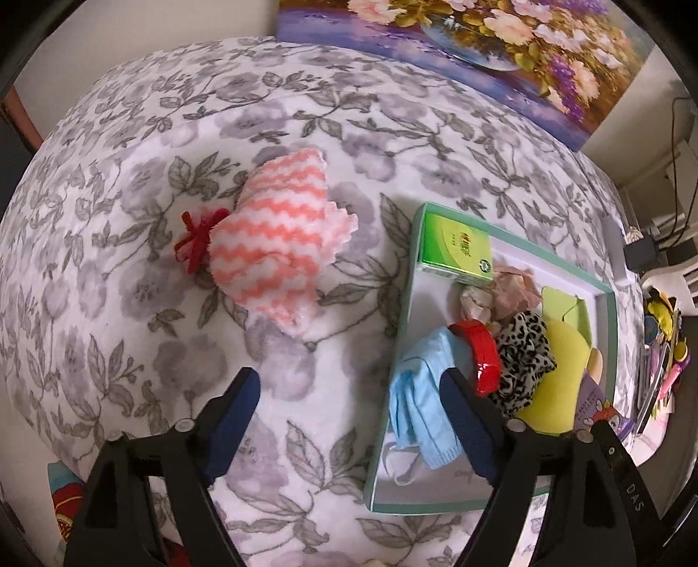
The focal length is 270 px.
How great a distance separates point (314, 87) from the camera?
252 millimetres

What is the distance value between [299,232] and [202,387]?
0.133 metres

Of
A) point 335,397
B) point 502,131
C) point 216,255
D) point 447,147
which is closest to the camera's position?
point 216,255

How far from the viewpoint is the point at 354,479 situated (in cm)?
16.8

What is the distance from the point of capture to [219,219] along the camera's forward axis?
17.8 centimetres

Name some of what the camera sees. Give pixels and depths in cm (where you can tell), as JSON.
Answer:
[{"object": "red band", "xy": [482, 353]}, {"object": "blue face mask", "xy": [417, 393], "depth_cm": 14.0}, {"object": "green-rimmed white tray", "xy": [607, 291]}, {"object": "pink-and-white zigzag cloth", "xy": [279, 249], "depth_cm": 17.6}]

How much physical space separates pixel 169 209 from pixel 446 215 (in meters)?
0.244

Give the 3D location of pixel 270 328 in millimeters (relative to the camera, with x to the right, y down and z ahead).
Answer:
(-56, 21, 187)

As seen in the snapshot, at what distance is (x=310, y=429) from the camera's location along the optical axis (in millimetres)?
174

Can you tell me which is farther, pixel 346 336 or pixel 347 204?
pixel 347 204

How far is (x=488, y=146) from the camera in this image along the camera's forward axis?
26.5cm

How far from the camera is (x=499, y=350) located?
16.9 cm

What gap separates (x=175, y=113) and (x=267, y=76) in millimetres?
130

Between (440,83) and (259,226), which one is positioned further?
(440,83)

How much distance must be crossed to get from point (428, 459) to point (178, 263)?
239mm

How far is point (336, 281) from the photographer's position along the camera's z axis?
0.201 metres

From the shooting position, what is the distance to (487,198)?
0.244 meters

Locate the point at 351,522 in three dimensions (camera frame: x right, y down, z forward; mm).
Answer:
(3, 176, 157)
